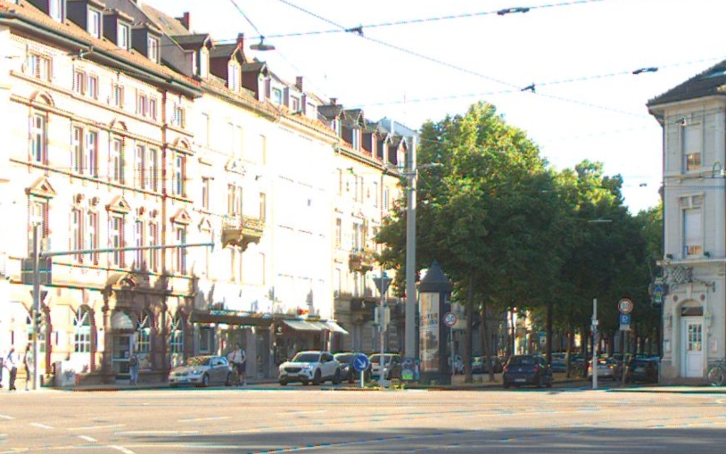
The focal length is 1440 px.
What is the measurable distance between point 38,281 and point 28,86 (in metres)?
8.40

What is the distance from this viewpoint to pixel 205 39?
79.3 metres

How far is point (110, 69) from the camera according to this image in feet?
227

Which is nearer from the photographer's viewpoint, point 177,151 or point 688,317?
point 688,317

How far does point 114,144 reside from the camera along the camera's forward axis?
6960 cm

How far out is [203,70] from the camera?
79488 mm

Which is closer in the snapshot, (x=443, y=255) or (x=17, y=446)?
(x=17, y=446)

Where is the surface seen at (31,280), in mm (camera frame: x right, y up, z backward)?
(-13437, -2079, -59039)

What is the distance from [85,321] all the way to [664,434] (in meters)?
47.6

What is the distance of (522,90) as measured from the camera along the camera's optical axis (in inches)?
937

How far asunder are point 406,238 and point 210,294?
13.7 meters

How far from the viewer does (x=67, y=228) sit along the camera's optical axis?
64.4 metres

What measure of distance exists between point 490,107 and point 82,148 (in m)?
19.6

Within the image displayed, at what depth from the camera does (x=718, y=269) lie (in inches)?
2258

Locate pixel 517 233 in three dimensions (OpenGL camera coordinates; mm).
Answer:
(7442, -286, -69146)

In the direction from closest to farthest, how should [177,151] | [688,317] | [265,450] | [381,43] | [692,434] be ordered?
[265,450], [381,43], [692,434], [688,317], [177,151]

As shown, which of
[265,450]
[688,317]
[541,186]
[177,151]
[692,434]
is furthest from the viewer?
[177,151]

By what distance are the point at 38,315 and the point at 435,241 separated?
1962 centimetres

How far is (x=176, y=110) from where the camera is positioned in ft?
248

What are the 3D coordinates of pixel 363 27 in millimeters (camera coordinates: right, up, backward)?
(17, 2588, -19881)

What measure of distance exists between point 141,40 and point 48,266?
20.5 m

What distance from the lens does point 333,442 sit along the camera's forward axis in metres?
20.2

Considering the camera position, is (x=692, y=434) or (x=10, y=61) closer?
(x=692, y=434)
